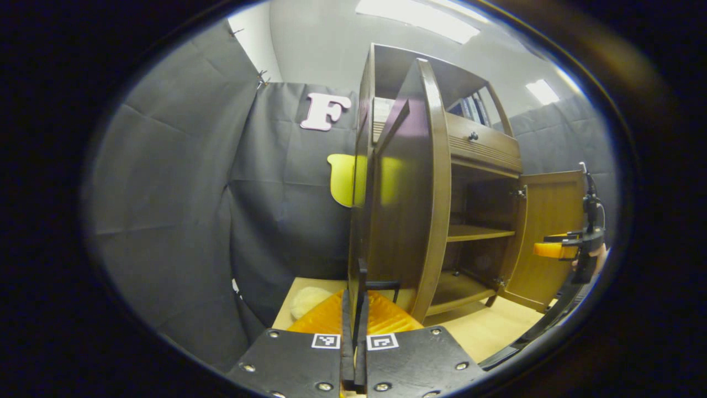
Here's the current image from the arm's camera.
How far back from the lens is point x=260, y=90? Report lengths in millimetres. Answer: Approximately 345mm.
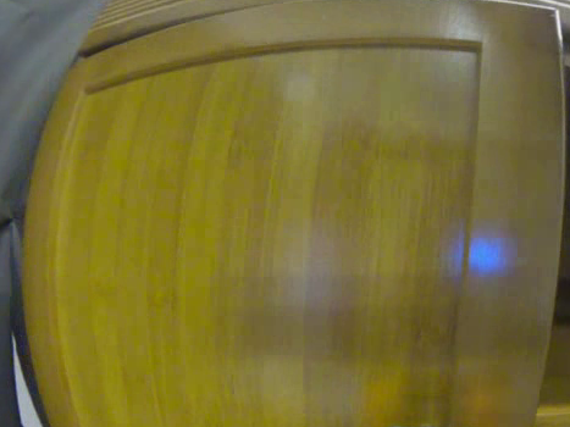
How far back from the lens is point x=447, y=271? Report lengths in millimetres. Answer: Approximately 130mm.
